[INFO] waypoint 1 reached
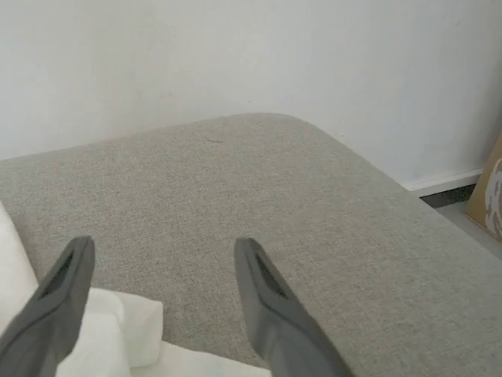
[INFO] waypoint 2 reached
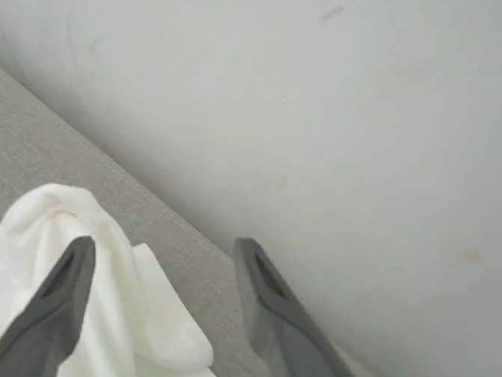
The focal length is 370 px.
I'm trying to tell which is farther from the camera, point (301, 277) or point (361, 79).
point (301, 277)
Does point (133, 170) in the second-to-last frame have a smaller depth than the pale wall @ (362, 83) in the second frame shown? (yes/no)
no
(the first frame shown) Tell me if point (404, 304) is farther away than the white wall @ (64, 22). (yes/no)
no
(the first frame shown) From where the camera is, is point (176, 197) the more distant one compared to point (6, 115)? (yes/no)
no
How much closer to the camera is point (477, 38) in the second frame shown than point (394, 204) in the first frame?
11.9 centimetres
